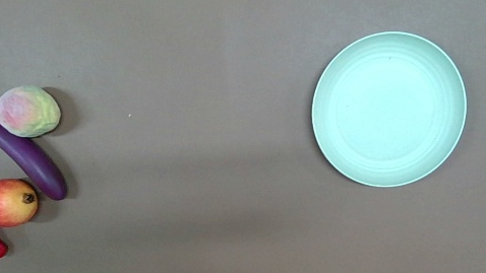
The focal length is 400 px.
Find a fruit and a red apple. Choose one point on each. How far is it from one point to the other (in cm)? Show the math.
Fruit: pixel (27, 110), depth ≈ 56.7 cm
Red apple: pixel (7, 203), depth ≈ 59.7 cm
Offset in the image plane ≈ 14.7 cm
Depth offset = 59.7 - 56.7 = 3.0 cm
Straight-line distance = √(offset in the image plane² + depth offset²) = √(14.7² + 3.0²) = 15.0 cm
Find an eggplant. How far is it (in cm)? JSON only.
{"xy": [37, 164], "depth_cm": 60.8}
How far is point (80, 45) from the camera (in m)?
0.598
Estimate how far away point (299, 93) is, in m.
0.600
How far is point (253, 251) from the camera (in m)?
0.663
